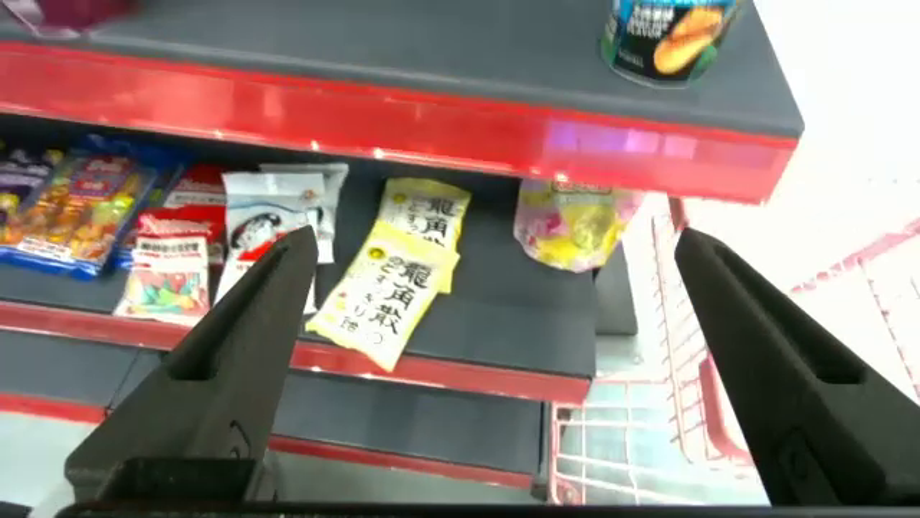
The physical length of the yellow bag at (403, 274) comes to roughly 7 inches.
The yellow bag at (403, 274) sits 26 inches from the camera.
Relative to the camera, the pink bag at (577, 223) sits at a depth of 24 inches.
